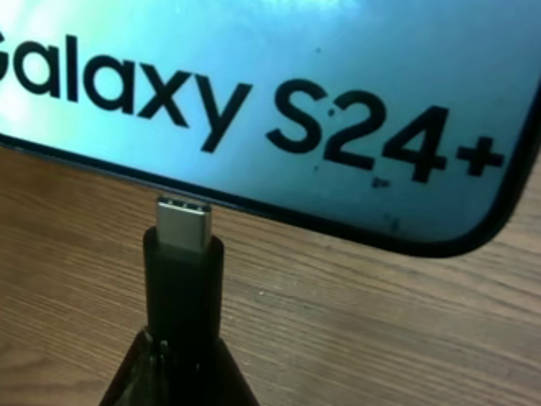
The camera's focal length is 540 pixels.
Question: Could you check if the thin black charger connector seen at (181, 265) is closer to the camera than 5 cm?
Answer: No.

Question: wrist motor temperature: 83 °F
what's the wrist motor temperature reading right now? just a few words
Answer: 83 °F

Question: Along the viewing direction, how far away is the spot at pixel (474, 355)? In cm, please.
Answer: Around 32.7 cm.

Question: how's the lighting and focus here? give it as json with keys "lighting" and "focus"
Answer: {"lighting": "uneven, with a bright area at the top and dark shadows at the bottom", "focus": "a bit soft"}

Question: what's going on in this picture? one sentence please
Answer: a black usb-c style plug is right at the bottom edge of something with a black rim and a bluish face reading "galaxy s24+", over a wood-grain surface.

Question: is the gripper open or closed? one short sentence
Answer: i can't tell, since the jaws aren't clearly visible in the dark area at the bottom.

